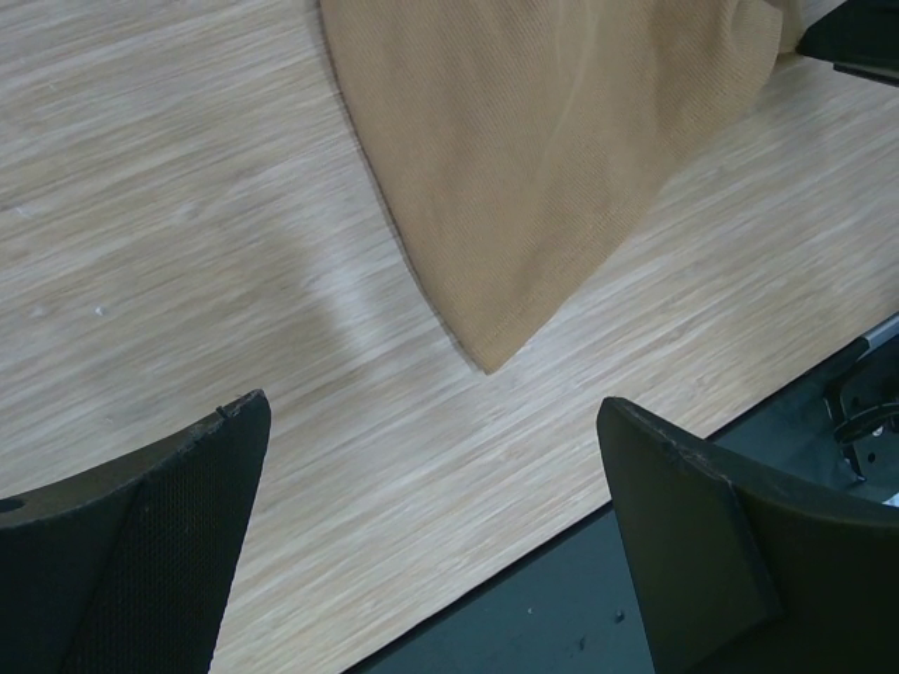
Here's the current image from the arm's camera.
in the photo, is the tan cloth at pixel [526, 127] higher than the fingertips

yes

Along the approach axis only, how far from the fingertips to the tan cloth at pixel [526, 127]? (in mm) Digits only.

160

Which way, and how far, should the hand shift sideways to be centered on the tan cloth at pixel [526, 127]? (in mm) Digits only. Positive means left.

-40

